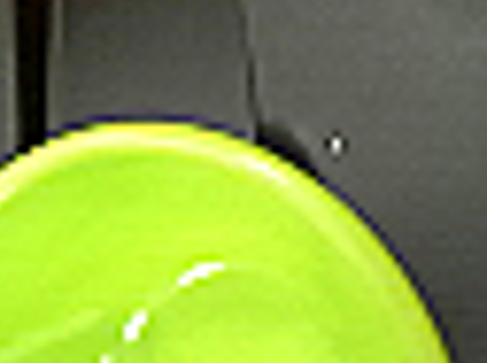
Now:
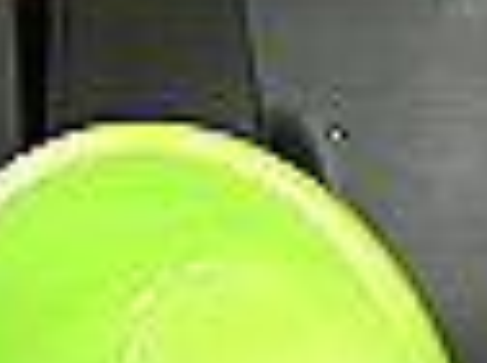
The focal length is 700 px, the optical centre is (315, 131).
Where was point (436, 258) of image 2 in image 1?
[435, 264]
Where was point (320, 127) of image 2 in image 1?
[320, 135]
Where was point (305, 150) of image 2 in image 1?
[304, 154]
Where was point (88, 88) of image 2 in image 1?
[87, 94]
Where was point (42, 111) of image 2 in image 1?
[42, 116]
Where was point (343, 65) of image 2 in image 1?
[342, 72]
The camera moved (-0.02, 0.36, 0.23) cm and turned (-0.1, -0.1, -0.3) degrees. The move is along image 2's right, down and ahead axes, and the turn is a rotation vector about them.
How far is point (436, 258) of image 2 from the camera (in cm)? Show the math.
In image 1: (435, 264)
Lens distortion: small
With the camera's turn undone = (435, 264) rotated by (0.1, 0.1, 0.3) degrees = (436, 263)
Parallax in y = 263 - 258 = 5 px, too small to triangulate
Estimated depth ≈ 40.0 cm
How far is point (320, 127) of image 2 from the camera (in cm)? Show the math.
In image 1: (320, 135)
Lens distortion: small
With the camera's turn undone = (320, 135) rotated by (0.1, 0.1, 0.3) degrees = (321, 134)
Parallax in y = 134 - 127 = 7 px, too small to triangulate
Estimated depth ≈ 43.8 cm
